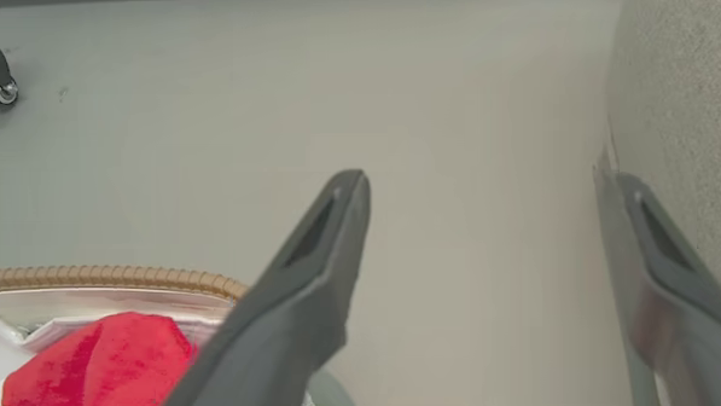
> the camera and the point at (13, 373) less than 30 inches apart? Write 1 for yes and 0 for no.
1
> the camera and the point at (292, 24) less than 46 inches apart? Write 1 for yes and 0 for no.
1
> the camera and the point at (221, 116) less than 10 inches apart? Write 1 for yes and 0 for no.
0
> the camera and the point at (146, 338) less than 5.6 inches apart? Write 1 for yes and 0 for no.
0
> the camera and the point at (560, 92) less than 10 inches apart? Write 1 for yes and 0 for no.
0
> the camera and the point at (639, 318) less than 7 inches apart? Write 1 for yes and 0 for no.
1
